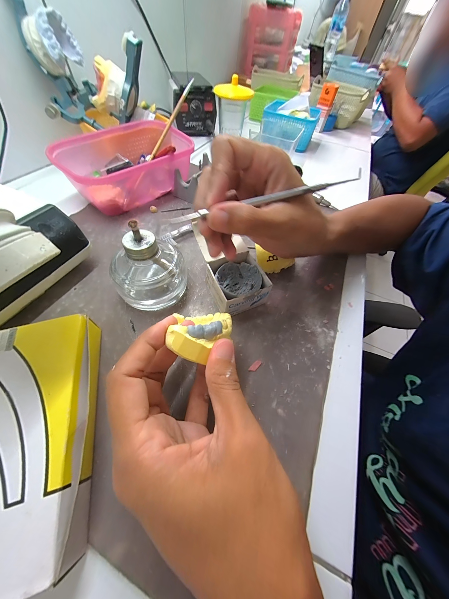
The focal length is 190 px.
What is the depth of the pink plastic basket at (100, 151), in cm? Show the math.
Opposite edges: (62, 173), (193, 140)
Physical span across the view ≈ 22.0 cm
Apparent span = √((193 − 62)² + (173 − 140)²) = 135 px
Depth = focal length × physical span ÷ apparent span = 190 × 22.0 ÷ 135 = 31.0 cm
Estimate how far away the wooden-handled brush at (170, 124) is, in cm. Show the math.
Opposite edges: (194, 78), (149, 161)
Physical span across the view ≈ 16.2 cm
Apparent span = √((194 − 149)² + (161 − 78)²) = 94 px
Depth = focal length × physical span ÷ apparent span = 190 × 16.2 ÷ 94 = 32.7 cm
